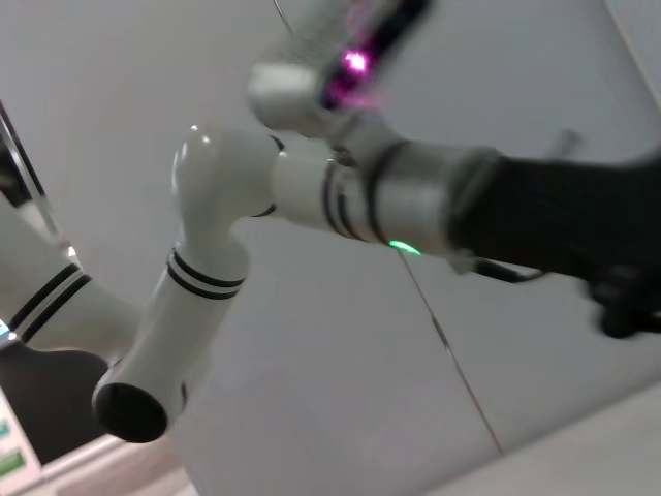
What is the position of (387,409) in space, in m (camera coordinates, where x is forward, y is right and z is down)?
(0.809, 0.065, 0.207)

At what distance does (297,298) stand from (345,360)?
0.331 feet

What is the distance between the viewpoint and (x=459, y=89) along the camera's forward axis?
793 mm

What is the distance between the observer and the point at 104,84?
793mm

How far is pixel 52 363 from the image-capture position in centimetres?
297.9

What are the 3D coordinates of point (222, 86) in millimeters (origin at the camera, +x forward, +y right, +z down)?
(794, -145, -206)

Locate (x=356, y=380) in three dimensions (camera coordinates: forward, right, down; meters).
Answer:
(0.807, 0.025, 0.169)

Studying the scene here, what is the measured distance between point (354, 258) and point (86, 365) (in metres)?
2.564

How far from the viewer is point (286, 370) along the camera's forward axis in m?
0.805

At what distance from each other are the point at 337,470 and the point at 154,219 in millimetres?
396

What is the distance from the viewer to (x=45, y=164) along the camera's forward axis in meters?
0.780

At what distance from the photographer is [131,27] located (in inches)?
30.95

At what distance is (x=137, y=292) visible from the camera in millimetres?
783

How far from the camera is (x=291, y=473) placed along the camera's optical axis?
31.76 inches

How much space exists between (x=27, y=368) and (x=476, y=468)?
2.767 m

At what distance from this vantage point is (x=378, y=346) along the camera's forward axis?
31.76 inches

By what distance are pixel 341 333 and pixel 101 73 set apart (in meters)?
0.446

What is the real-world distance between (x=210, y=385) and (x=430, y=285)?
1.008 ft
